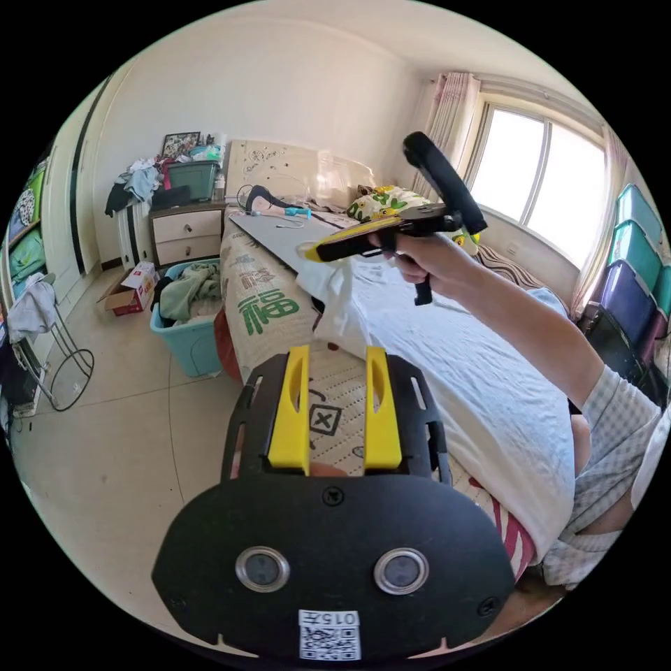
<question>How far does pixel x=492, y=362 lie from the point of view of this shot? No need to be exact. Spell it out.</question>
<answer>Thirteen inches.</answer>
<question>Estimate how far from the lens pixel x=323, y=358 is. No need to be exact. Spell it out.</question>
<answer>Ten inches.</answer>
<question>Is pixel x=200, y=445 nearer than 50 inches to the camera or not? Write 1 for yes and 0 for no.</question>
<answer>1</answer>
<question>Which sits further from the lens, pixel x=200, y=312 or pixel x=485, y=424?</question>
<answer>Pixel x=200, y=312.</answer>
<question>nearer the camera? pixel x=323, y=327 or pixel x=223, y=181</question>
<answer>Pixel x=323, y=327.</answer>
